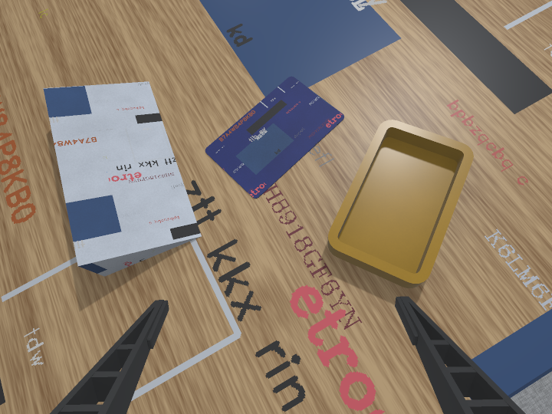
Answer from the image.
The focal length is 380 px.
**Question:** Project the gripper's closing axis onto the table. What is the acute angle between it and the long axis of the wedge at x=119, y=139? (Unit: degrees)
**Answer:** 69 degrees

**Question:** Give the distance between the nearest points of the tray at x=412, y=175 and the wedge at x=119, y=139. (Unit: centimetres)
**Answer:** 7.9 cm

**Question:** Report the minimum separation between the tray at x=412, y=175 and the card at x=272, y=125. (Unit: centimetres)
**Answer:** 2.6 cm

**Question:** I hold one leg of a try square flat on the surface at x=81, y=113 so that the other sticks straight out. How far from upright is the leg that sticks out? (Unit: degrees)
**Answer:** 24 degrees

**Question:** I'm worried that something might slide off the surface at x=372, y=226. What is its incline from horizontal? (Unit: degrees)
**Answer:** 0 degrees

